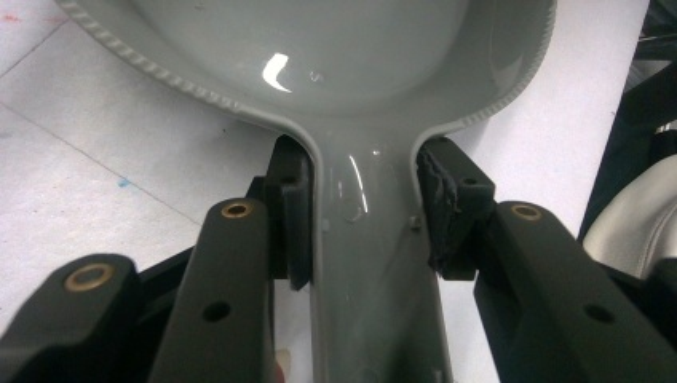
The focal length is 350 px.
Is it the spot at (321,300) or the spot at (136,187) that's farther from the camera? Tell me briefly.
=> That's the spot at (136,187).
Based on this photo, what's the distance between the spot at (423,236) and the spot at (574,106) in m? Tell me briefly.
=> That's roughly 0.131 meters.
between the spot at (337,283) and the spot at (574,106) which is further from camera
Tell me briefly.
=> The spot at (574,106) is deeper.
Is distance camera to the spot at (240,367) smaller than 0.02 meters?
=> No.
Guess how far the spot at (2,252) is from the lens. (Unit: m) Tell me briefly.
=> Maybe 0.089 meters.
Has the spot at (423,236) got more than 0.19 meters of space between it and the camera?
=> No.
